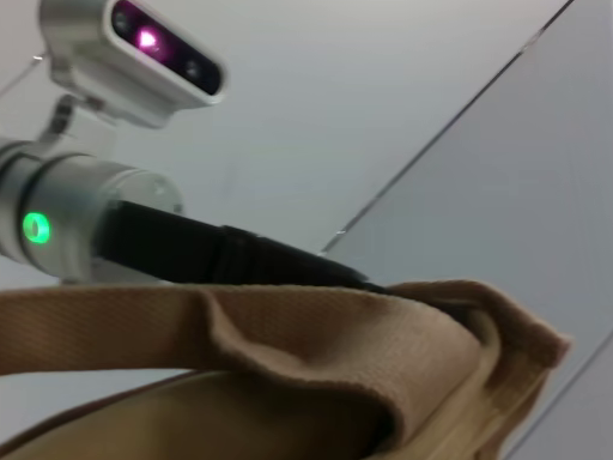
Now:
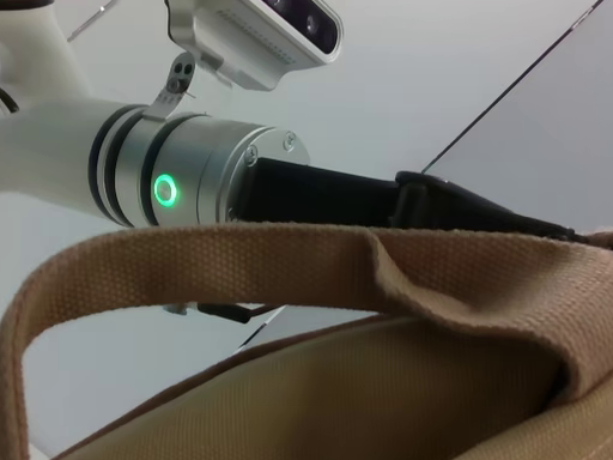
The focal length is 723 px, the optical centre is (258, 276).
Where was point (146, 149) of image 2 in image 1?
[20, 186]
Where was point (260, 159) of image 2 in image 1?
[123, 202]
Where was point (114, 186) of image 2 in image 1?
out of view
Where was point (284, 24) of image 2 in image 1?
[162, 70]
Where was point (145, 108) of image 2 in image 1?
[27, 146]
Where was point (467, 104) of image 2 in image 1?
[410, 135]
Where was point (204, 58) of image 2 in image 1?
[87, 99]
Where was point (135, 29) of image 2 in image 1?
hidden
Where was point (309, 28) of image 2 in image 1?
[191, 72]
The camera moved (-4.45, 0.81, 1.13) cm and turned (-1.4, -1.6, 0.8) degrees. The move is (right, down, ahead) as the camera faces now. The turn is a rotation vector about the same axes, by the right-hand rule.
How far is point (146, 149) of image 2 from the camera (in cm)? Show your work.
Match in image 1: (20, 186)
Lens distortion: small
Corrected for the turn = (20, 186) rotated by (1.4, 1.6, -0.8) degrees = (40, 172)
Shift in x = 40 − 146 = -106 px
Pixels from centre = 40 − 258 = -218 px
Depth = (focal length × move right − pixels from centre × move ahead) / shift = (723 × (-4.45) − (-218) × 1.13) / (-106) = (-3217.35 − (-246.34)) / (-106) = -2971.01 / (-106) = 28.0 cm
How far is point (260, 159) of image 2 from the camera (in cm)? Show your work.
Match in image 1: (123, 202)
Lens distortion: small
Corrected for the turn = (123, 202) rotated by (1.4, 1.6, -0.8) degrees = (142, 186)
Shift in x = 142 − 260 = -118 px
Pixels from centre = 142 − 258 = -116 px
Depth = (focal length × move right − pixels from centre × move ahead) / shift = (723 × (-4.45) − (-116) × 1.13) / (-118) = (-3217.35 − (-131.08)) / (-118) = -3086.27 / (-118) = 26.2 cm
